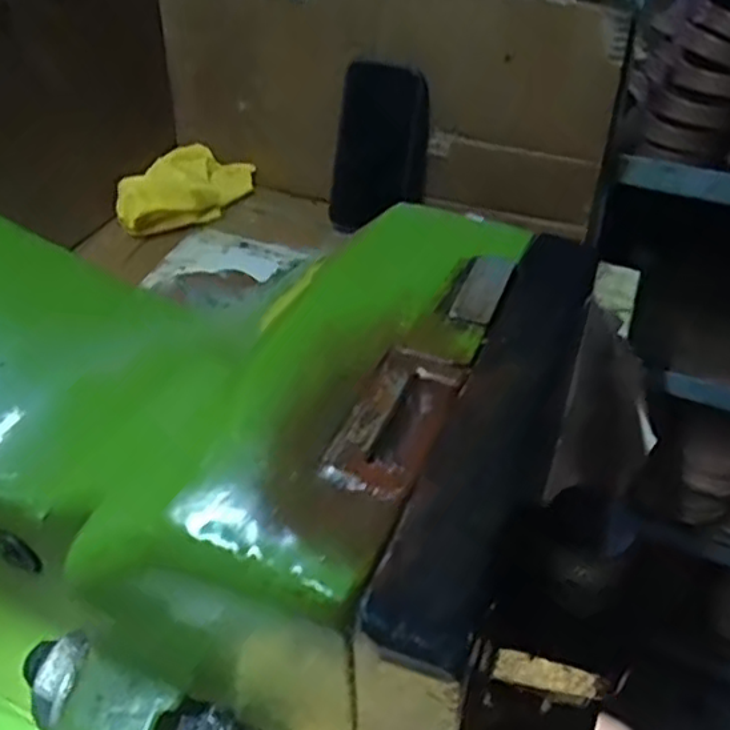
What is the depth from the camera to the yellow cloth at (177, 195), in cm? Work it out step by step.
Edges: (115, 202), (255, 171)
Actual span across the view ≈ 15.4 cm
Apparent span = sqrt((255 - 115)^2 + (202 - 171)^2) = 143 px
Focal length ≈ 770 px
Distance from the camera = focal length * actual span / apparent span = 770 * 15.4 / 143 = 82.9 cm
